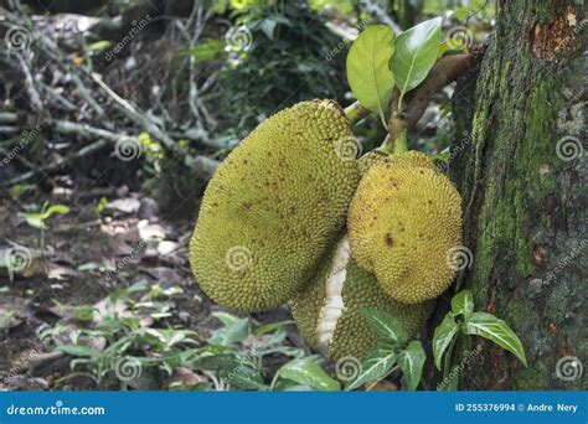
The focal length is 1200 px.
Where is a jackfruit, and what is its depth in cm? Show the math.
Pixel: (274, 207)
Edges: (220, 304), (334, 103)
Span in the image = sqrt((334 - 220)**2 + (304 - 103)**2) = 231 px
Actual span ~ 36.1 cm
Distance = focal length * actual span / span in the image = 1200 * 36.1 / 231 = 187.5 cm
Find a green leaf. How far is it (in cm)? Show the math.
Pixel: (372, 68)
Edges: (374, 25), (385, 124)
Span in the image = sqrt((385 - 374)**2 + (124 - 25)**2) = 100 px
Actual span ~ 15.8 cm
Distance = focal length * actual span / span in the image = 1200 * 15.8 / 100 = 189.6 cm
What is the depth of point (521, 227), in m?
1.722
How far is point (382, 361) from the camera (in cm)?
180.6
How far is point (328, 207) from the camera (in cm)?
187.2
